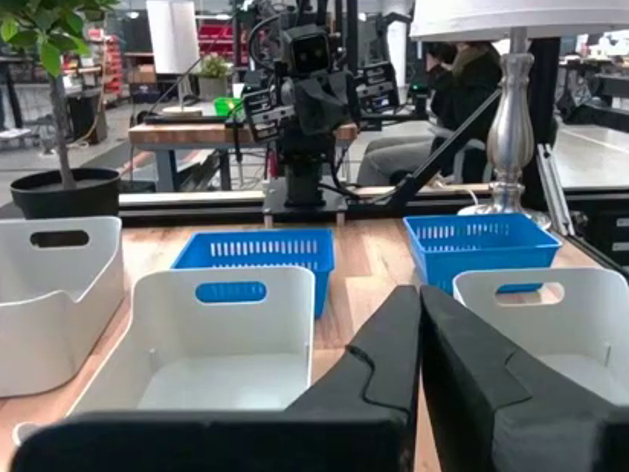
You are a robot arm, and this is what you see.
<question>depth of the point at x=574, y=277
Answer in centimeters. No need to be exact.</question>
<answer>Around 38 centimeters.</answer>
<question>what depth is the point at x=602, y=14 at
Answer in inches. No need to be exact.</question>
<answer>It's about 18 inches away.</answer>
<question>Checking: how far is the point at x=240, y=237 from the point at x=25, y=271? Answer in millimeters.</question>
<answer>Best guess: 226 millimeters.</answer>
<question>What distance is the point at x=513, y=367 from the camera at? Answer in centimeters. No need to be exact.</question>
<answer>7 centimeters.</answer>
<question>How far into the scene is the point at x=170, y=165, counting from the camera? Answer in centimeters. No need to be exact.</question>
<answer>190 centimeters.</answer>
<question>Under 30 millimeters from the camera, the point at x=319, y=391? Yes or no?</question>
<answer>no</answer>
